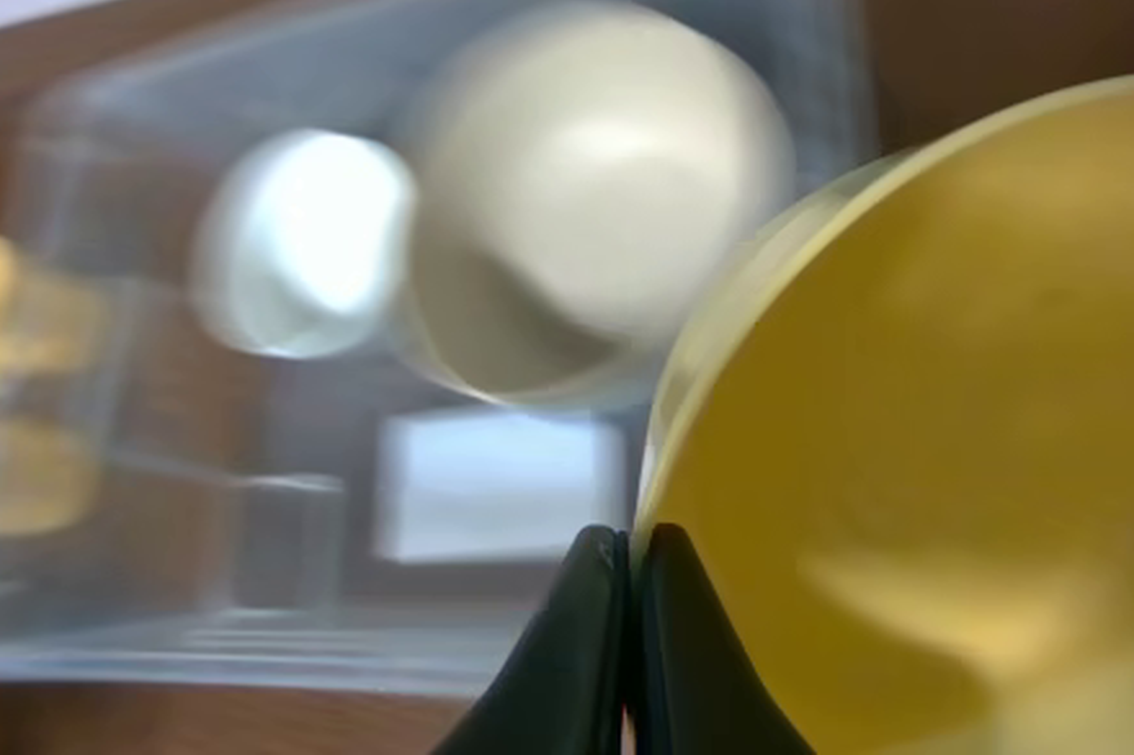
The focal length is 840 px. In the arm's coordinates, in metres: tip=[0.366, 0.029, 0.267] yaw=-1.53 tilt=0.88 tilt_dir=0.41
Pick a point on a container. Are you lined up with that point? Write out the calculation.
Container: at (256, 565)
Spot straight below the gripper: (724, 600)
Offset right in the image: about -0.333 m
Offset up in the image: about 0.020 m
Image right, in the arm's axes = (cos(yaw), sin(yaw)) = (cos(-1.53), sin(-1.53)) = (0.041, -0.999)
Image up, in the arm's axes = (-sin(yaw), cos(yaw)) = (0.999, 0.041)
Move = offset right * image right + offset up * image up = -0.333 * (0.041, -0.999) + 0.020 * (0.999, 0.041) = (0.006, 0.333) m
New position = tip + move = (0.366, 0.029) + (0.006, 0.333) = (0.372, 0.362) m
Distance to move = sqrt(0.006^2 + 0.333^2) = 0.333 m
Lined up (within 0.02 m)? 0.333 >= 0.02, so no
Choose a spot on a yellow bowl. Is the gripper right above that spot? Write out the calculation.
Yellow bowl: at (1052, 441)
Spot straight below the gripper: (724, 600)
Offset right in the image: about 0.050 m
Offset up in the image: about 0.025 m
Image right, in the arm's axes = (cos(yaw), sin(yaw)) = (cos(-1.53), sin(-1.53)) = (0.041, -0.999)
Image up, in the arm's axes = (-sin(yaw), cos(yaw)) = (0.999, 0.041)
Move = offset right * image right + offset up * image up = 0.050 * (0.041, -0.999) + 0.025 * (0.999, 0.041) = (0.027, -0.049) m
New position = tip + move = (0.366, 0.029) + (0.027, -0.049) = (0.393, -0.020) m
Distance to move = sqrt(0.027^2 + (-0.049)^2) = 0.056 m
Lined up (within 0.02 m)? 0.056 >= 0.02, so no
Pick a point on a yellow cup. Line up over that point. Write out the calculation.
Yellow cup: at (32, 467)
Spot straight below the gripper: (724, 600)
Offset right in the image: about -0.352 m
Offset up in the image: about 0.055 m
Image right, in the arm's axes = (cos(yaw), sin(yaw)) = (cos(-1.53), sin(-1.53)) = (0.041, -0.999)
Image up, in the arm's axes = (-sin(yaw), cos(yaw)) = (0.999, 0.041)
Move = offset right * image right + offset up * image up = -0.352 * (0.041, -0.999) + 0.055 * (0.999, 0.041) = (0.041, 0.354) m
New position = tip + move = (0.366, 0.029) + (0.041, 0.354) = (0.407, 0.383) m
Distance to move = sqrt(0.041^2 + 0.354^2) = 0.356 m
Lined up already (within 0.02 m)? 0.356 >= 0.02, so no
